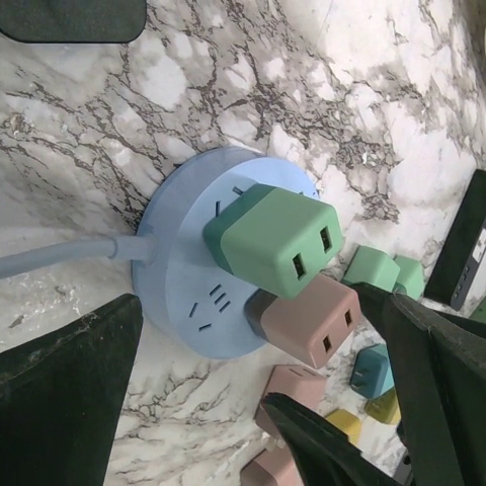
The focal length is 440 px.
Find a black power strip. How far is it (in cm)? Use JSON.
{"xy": [456, 268], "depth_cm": 47.3}
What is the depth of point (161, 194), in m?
0.20
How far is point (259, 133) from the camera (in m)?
0.24
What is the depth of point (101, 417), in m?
0.11
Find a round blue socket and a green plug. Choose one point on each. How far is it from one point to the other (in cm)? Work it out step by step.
Round blue socket: pixel (193, 296), depth ≈ 20.1 cm
Green plug: pixel (273, 235), depth ≈ 17.4 cm
Gap in the image plane ≈ 4.6 cm
Depth gap = 20.1 - 17.4 = 2.7 cm
Distance = √(gap in the image plane² + depth gap²) = √(4.6² + 2.7²) = 5.3 cm
